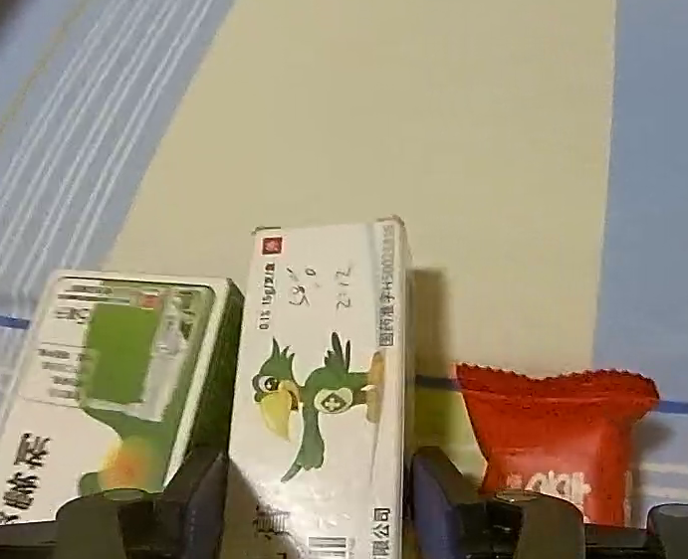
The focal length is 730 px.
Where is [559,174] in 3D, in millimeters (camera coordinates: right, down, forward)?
(64, -31, 214)

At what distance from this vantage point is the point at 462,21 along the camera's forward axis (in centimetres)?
25.1

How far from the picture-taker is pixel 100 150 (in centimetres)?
25.2

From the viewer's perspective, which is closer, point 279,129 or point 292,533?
point 292,533

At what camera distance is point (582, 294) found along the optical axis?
19.4 cm

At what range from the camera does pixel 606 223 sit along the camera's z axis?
203 millimetres

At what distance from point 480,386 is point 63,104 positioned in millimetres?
195

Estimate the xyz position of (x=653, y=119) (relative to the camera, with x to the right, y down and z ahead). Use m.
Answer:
(0.098, -0.050, 0.217)

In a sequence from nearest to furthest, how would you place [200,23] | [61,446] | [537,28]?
[61,446]
[537,28]
[200,23]

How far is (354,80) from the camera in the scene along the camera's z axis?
24.6 cm

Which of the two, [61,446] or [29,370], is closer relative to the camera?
[61,446]

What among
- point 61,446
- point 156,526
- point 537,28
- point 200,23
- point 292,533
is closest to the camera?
point 156,526

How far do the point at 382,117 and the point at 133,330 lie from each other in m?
0.110

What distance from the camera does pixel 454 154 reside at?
22.4 centimetres

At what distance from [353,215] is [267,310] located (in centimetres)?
7.6

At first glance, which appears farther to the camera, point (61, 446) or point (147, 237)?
point (147, 237)

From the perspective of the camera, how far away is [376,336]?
14.2 cm

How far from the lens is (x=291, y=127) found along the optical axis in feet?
0.788

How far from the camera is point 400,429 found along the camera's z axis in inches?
5.22

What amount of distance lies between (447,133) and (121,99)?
121mm

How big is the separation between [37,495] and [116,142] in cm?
14.8

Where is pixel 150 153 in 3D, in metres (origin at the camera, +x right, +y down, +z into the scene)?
(-0.066, -0.043, 0.247)

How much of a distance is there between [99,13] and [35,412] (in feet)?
0.650
